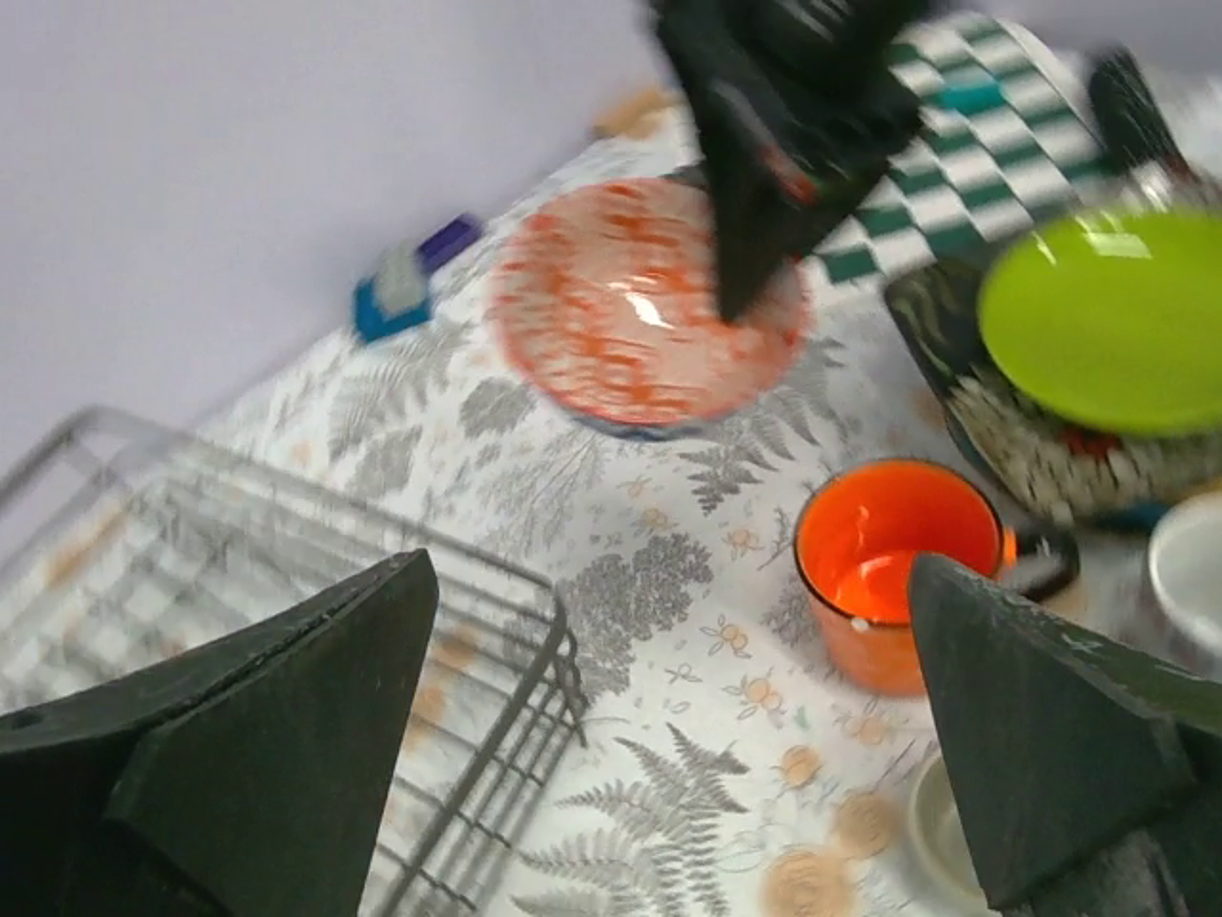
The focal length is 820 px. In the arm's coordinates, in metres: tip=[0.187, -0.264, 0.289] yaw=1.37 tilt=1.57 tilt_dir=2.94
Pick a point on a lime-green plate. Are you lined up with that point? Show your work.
Lime-green plate: pixel (1152, 314)
Where the gripper would land, going straight down: (824, 905)
Error right in the image ~ 0.206 m
Error up in the image ~ 0.248 m
Image right, in the arm's axes = (cos(yaw), sin(yaw)) = (cos(1.37), sin(1.37)) = (0.199, 0.980)
Image up, in the arm's axes = (-sin(yaw), cos(yaw)) = (-0.980, 0.199)
Move = error right * image right + error up * image up = 0.206 * (0.199, 0.980) + 0.248 * (-0.980, 0.199) = (-0.202, 0.251) m
Goal = tip + move = (0.187, -0.264) + (-0.202, 0.251) = (-0.015, -0.013) m
Length of the move = sqrt((-0.202)**2 + 0.251**2) = 0.322 m
Lined up (within 0.02 m)? 0.322 >= 0.02, so no
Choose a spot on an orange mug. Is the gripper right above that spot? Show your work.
Orange mug: pixel (894, 511)
Where the gripper would land, going straight down: (824, 905)
Error right in the image ~ 0.058 m
Error up in the image ~ 0.159 m
Image right, in the arm's axes = (cos(yaw), sin(yaw)) = (cos(1.37), sin(1.37)) = (0.199, 0.980)
Image up, in the arm's axes = (-sin(yaw), cos(yaw)) = (-0.980, 0.199)
Move = error right * image right + error up * image up = 0.058 * (0.199, 0.980) + 0.159 * (-0.980, 0.199) = (-0.144, 0.088) m
Goal = tip + move = (0.187, -0.264) + (-0.144, 0.088) = (0.043, -0.176) m
Length of the move = sqrt((-0.144)**2 + 0.088**2) = 0.169 m
Lined up (within 0.02 m)? 0.169 >= 0.02, so no
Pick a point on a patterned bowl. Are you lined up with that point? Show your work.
Patterned bowl: pixel (613, 333)
Where the gripper would land, going straight down: (824, 905)
Error right in the image ~ -0.046 m
Error up in the image ~ 0.174 m
Image right, in the arm's axes = (cos(yaw), sin(yaw)) = (cos(1.37), sin(1.37)) = (0.199, 0.980)
Image up, in the arm's axes = (-sin(yaw), cos(yaw)) = (-0.980, 0.199)
Move = error right * image right + error up * image up = -0.046 * (0.199, 0.980) + 0.174 * (-0.980, 0.199) = (-0.180, -0.010) m
Goal = tip + move = (0.187, -0.264) + (-0.180, -0.010) = (0.007, -0.274) m
Length of the move = sqrt((-0.180)**2 + (-0.010)**2) = 0.180 m
Lined up (within 0.02 m)? 0.180 >= 0.02, so no
